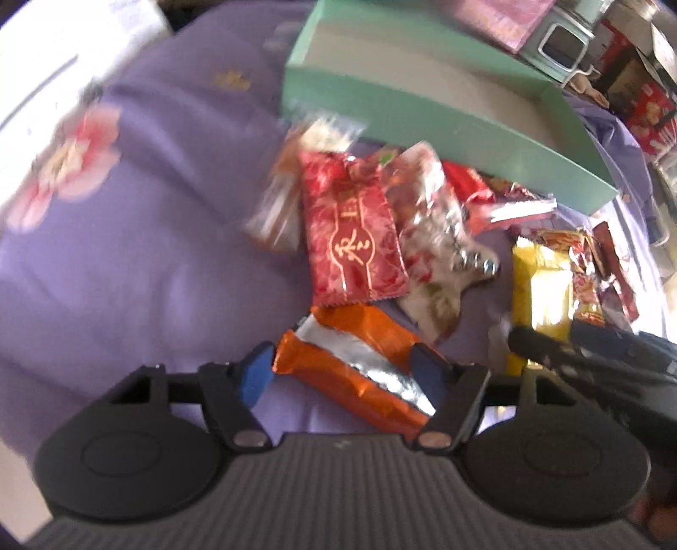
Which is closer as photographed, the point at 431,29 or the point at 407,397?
the point at 407,397

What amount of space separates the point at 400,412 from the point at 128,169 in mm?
248

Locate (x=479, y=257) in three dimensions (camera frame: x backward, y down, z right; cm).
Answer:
(-20.9, -1.0, 9.8)

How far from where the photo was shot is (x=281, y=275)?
0.616 feet

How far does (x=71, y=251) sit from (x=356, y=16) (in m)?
0.420

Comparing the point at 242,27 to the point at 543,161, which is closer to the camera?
the point at 543,161

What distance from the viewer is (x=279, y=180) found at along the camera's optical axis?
17.7cm

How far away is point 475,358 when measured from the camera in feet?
0.629

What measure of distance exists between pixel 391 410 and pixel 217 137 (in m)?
0.223

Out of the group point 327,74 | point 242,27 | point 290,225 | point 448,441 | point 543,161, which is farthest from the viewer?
point 242,27

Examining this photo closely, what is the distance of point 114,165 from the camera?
19.4 centimetres

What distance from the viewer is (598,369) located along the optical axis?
9.7 cm

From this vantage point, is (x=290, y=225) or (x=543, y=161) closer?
(x=290, y=225)

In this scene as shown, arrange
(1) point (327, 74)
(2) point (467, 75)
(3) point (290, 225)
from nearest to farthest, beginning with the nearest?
(3) point (290, 225)
(1) point (327, 74)
(2) point (467, 75)

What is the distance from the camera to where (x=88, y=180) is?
0.602 feet

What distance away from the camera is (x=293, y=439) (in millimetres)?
61

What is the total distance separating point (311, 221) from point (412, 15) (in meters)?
0.462

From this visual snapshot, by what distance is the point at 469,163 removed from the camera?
26.4cm

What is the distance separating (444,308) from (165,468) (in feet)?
0.594

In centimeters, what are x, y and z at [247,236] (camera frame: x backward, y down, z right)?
(-19.1, -2.2, -5.9)

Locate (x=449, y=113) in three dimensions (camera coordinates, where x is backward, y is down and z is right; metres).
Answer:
(-0.216, -0.125, 0.086)

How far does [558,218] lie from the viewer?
0.931 feet

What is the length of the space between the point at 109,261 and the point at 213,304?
82mm
